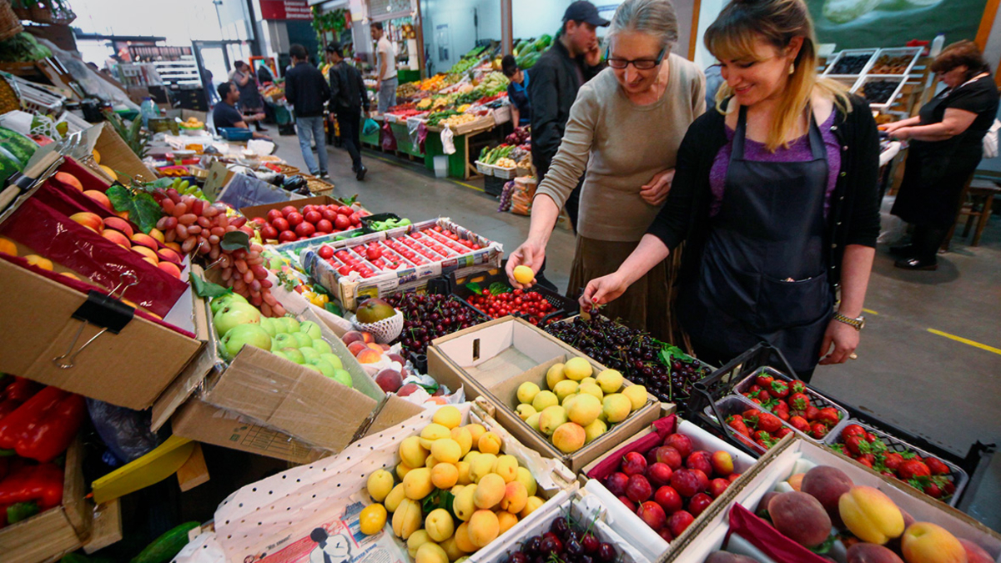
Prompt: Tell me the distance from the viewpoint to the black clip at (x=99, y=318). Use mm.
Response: 593 mm

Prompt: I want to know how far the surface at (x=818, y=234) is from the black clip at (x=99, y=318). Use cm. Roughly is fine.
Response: 98 cm

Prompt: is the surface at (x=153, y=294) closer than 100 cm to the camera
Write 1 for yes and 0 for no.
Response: 1

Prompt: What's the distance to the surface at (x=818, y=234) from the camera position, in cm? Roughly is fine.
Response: 88 cm

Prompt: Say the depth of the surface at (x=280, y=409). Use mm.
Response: 701 mm

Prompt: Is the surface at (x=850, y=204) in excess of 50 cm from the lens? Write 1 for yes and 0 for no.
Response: 1

